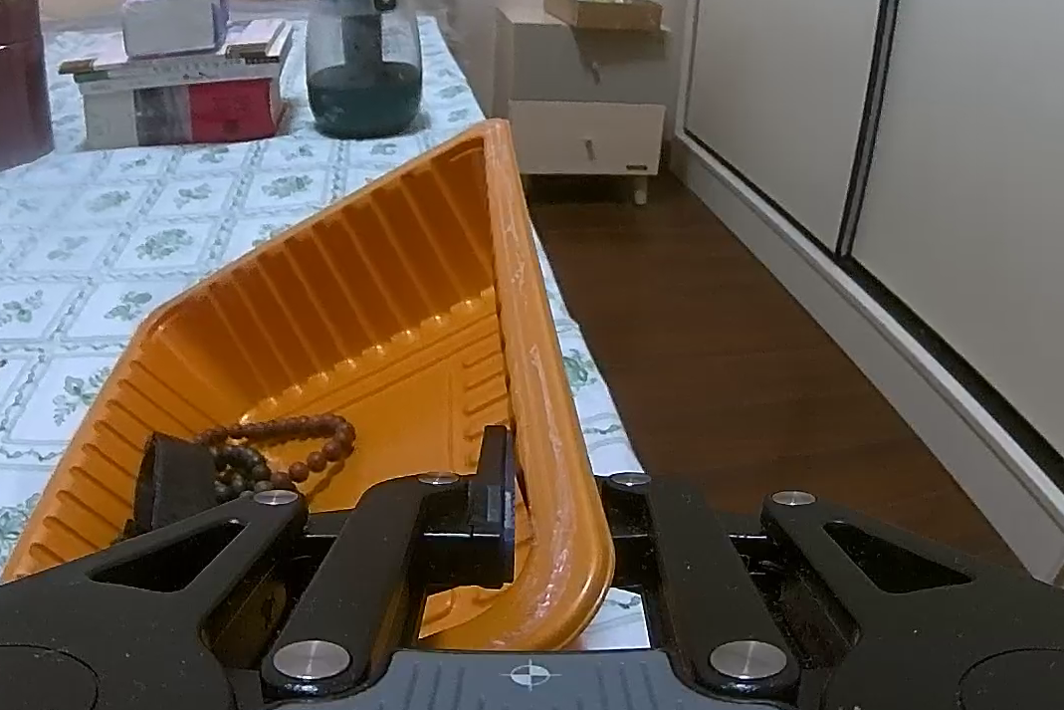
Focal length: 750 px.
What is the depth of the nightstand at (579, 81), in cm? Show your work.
True size ≈ 37.8 cm
Edge pixels: (564, 173), (589, 29)
Size in the image = √((589 - 564)² + (173 - 29)²) = 146 px
Depth = focal length × true size / size in the image = 750 × 37.8 / 146 = 194.2 cm
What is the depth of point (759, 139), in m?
1.78
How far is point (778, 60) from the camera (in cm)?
164.6
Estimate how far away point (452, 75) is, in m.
1.02
